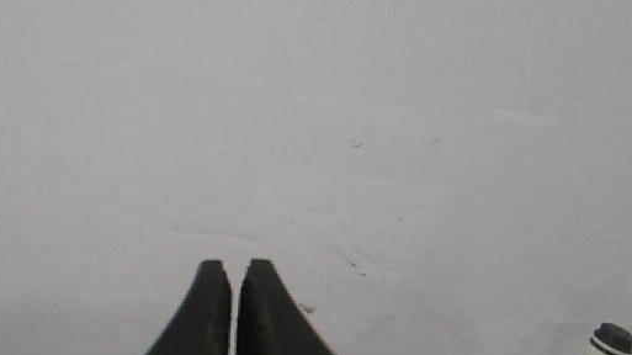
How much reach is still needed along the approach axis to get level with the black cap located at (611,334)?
~10 cm.
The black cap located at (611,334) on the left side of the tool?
No.
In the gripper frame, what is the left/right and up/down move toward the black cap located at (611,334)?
15 cm to the right, 9 cm down.
